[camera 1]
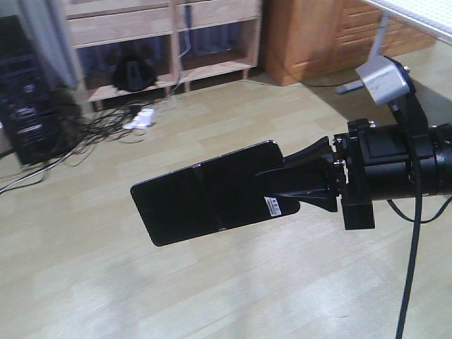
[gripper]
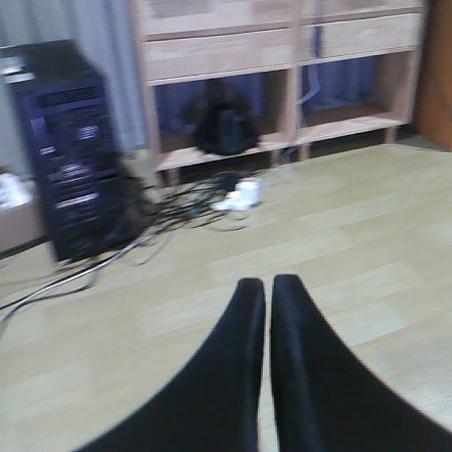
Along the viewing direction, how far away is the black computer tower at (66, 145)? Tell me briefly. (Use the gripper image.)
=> 1.43 metres or so.
